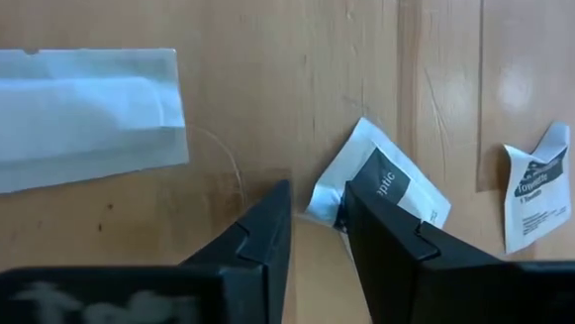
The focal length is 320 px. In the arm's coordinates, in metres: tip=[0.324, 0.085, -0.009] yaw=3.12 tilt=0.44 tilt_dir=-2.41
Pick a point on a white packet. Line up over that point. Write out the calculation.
White packet: at (538, 189)
Going straight down, the gripper lands at: (324, 198)
Error right in the image ≈ 0.119 m
Error up in the image ≈ -0.006 m (measured in the arm's xy plane; from this camera angle, the point appears above the landing spot)
Image right, in the arm's axes = (cos(yaw), sin(yaw)) = (cos(3.12), sin(3.12)) = (-1.000, 0.022)
Image up, in the arm's axes = (-sin(yaw), cos(yaw)) = (-0.022, -1.000)
Move = error right × image right + error up × image up = 0.119 × (-1.000, 0.022) + (-0.006) × (-0.022, -1.000) = (-0.119, 0.009) m
Target = tip + move = (0.324, 0.085) + (-0.119, 0.009) = (0.205, 0.094) m
Length of the move = √((-0.119)² + 0.009²) = 0.119 m
Lined up already (within 0.02 m)? 0.119 ≥ 0.02, so no
